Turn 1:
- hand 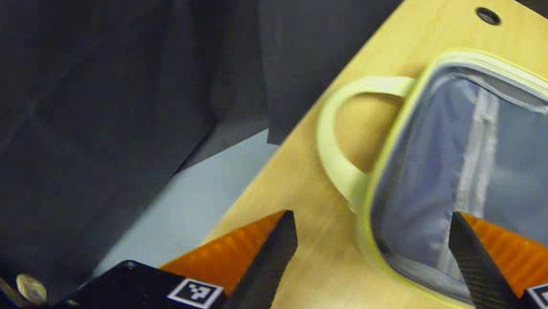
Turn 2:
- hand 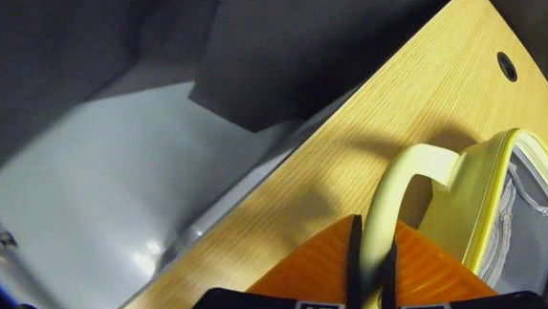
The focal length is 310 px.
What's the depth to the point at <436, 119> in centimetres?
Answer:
From the viewpoint of this photo, the point at <436, 119> is 25.4 cm away.
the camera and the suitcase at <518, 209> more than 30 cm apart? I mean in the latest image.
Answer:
no
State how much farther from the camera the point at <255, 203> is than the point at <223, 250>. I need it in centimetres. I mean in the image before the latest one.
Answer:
Measured from the camera, the point at <255, 203> sits behind the point at <223, 250> by 14.4 cm.
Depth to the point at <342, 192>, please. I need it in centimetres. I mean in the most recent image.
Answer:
The range from the camera to the point at <342, 192> is 20.7 cm.
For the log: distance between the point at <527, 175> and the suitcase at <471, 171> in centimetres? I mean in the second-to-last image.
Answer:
The distance separating the point at <527, 175> and the suitcase at <471, 171> is roughly 6.5 cm.
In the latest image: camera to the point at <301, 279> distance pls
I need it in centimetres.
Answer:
The point at <301, 279> lies at roughly 10.5 cm from the camera.
